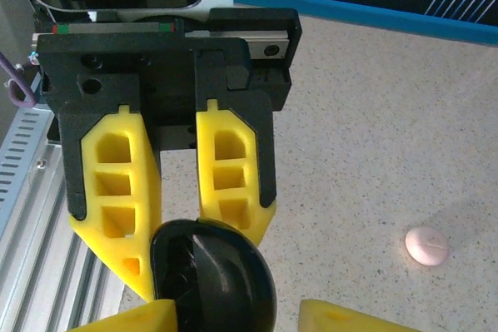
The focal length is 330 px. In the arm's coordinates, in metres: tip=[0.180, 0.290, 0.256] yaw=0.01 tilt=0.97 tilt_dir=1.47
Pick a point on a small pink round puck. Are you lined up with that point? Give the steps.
Small pink round puck: pixel (426, 245)
Going straight down, the gripper lands at: (237, 315)
Offset right in the picture ≈ 0.258 m
Offset up in the picture ≈ 0.112 m
Picture right, in the arm's axes = (cos(yaw), sin(yaw)) = (cos(0.01), sin(0.01)) = (1.000, 0.010)
Picture up, in the arm's axes = (-sin(yaw), cos(yaw)) = (-0.010, 1.000)
Move = offset right × picture right + offset up × picture up = 0.258 × (1.000, 0.010) + 0.112 × (-0.010, 1.000) = (0.257, 0.115) m
New position = tip + move = (0.180, 0.290) + (0.257, 0.115) = (0.437, 0.405) m
Length of the move = √(0.257² + 0.115²) = 0.282 m
Lined up (within 0.02 m)? 0.282 ≥ 0.02, so no
